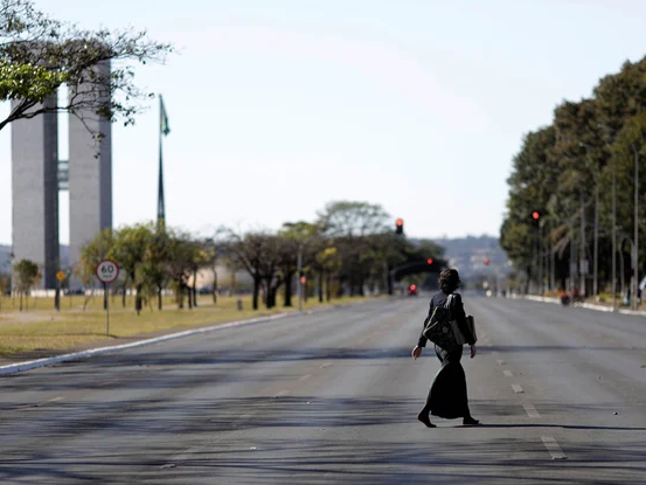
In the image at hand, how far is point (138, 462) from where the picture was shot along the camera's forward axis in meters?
11.8

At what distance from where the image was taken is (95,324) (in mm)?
54136

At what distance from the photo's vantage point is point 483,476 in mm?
10675

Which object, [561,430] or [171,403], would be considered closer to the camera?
[561,430]

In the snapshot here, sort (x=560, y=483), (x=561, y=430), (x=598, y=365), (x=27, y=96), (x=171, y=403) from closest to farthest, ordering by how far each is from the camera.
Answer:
(x=560, y=483)
(x=561, y=430)
(x=171, y=403)
(x=598, y=365)
(x=27, y=96)

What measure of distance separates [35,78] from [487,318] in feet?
112

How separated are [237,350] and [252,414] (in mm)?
17716

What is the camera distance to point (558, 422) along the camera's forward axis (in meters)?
14.9

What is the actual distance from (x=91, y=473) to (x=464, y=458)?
3355mm

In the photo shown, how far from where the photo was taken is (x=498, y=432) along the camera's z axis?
45.5 ft

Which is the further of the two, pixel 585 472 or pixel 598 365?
pixel 598 365

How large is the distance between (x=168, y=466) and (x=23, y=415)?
19.2 ft

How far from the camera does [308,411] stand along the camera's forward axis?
53.8ft

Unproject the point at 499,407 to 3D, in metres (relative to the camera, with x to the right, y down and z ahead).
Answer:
(2.31, 2.16, 16.93)

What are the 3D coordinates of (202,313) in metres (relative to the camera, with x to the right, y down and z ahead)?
(-6.92, 4.10, 74.31)

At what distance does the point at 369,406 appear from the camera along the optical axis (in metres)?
17.2

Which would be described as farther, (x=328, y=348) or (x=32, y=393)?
(x=328, y=348)

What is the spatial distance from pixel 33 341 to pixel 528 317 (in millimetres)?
31989

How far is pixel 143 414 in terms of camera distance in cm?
1651

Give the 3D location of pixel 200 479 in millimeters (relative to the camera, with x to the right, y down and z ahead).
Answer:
(-1010, 1952, 10637)

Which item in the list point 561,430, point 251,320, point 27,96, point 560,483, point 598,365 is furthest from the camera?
point 251,320

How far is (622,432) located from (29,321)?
148 feet

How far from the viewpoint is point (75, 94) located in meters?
36.9
